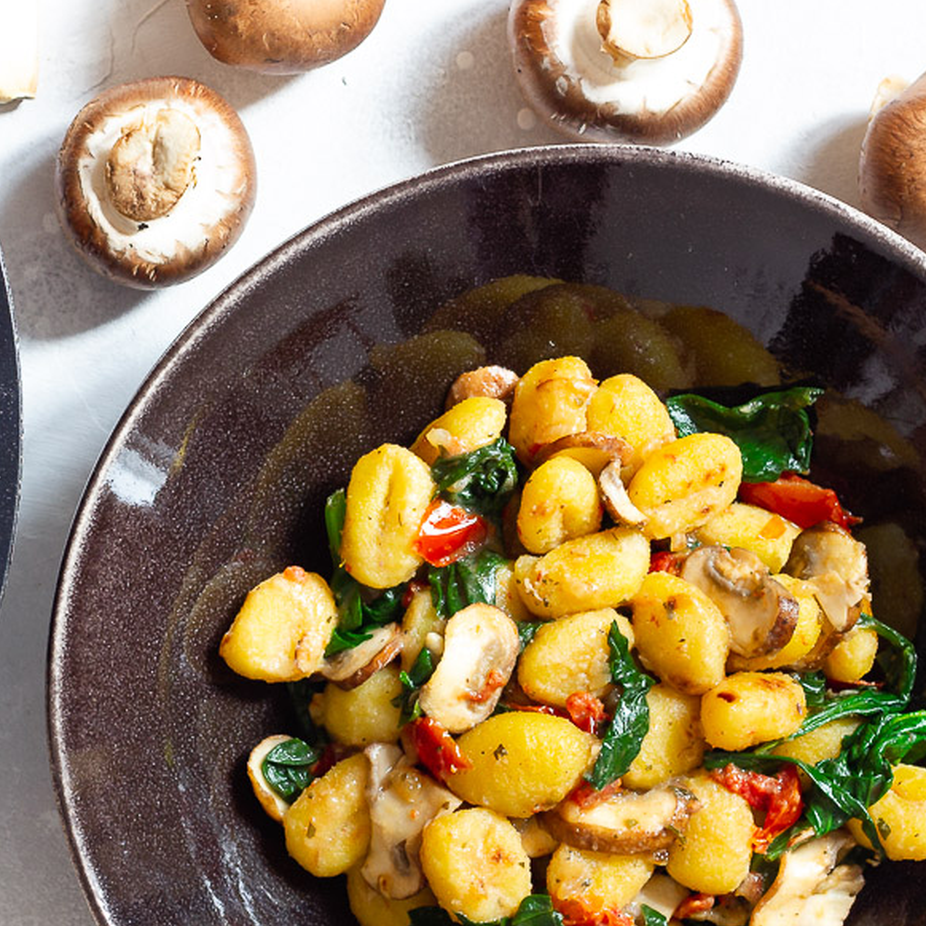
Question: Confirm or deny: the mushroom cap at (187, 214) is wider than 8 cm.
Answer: no

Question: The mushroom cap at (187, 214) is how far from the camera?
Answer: Roughly 35 cm from the viewpoint.

